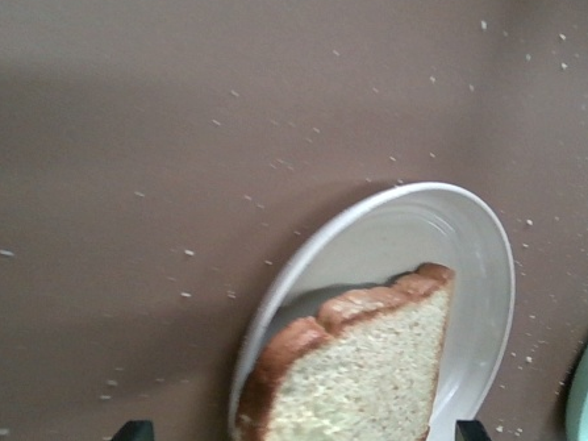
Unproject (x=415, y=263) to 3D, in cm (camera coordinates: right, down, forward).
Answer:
(7.0, 2.5, 28.9)

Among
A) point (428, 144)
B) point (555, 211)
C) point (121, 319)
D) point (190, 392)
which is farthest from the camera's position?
point (555, 211)

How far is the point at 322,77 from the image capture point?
0.231 meters

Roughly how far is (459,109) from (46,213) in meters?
0.216

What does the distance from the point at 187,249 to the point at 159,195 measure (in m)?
0.026

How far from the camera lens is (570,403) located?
475 mm

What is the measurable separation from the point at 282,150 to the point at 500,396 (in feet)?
0.995

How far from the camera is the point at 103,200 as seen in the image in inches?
7.61

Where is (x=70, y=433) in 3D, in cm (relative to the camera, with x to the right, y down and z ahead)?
(-8.9, 8.5, 20.8)

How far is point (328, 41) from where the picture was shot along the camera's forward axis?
0.228 meters

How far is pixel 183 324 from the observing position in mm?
224

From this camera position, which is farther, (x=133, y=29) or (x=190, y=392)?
(x=190, y=392)

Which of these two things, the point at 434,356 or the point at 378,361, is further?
the point at 434,356

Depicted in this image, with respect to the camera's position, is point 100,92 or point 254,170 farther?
point 254,170

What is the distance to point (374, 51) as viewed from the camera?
24.3 cm

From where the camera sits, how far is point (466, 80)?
0.283 metres

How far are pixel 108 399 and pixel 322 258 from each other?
11.0 centimetres

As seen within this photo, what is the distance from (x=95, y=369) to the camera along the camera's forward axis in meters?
0.207

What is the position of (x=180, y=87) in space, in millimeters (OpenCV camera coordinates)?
(-42, -50, 198)

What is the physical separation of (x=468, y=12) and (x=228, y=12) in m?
0.142

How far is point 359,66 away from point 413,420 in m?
0.200

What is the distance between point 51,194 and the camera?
0.183 m

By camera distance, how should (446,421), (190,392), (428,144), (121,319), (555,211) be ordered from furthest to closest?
(555,211), (446,421), (428,144), (190,392), (121,319)
